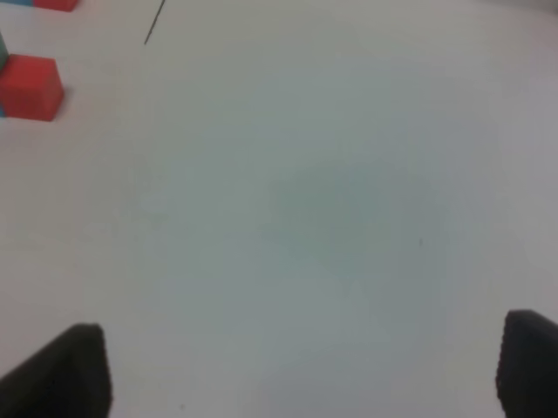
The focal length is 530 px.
Query: Please compare the red cube seen at x=30, y=84 and the spot at pixel x=70, y=293 and say which is nearer to the camera.
Result: The spot at pixel x=70, y=293.
Query: Depth to the spot at pixel x=496, y=70, please.
Result: Around 60.9 cm.
Query: Is it the case that the spot at pixel x=227, y=100 is closer to the camera than the spot at pixel x=84, y=220? (yes/no)
Result: No.
Query: Is distance camera to the spot at pixel x=169, y=19 smaller than 100 cm? (yes/no)
Result: Yes.
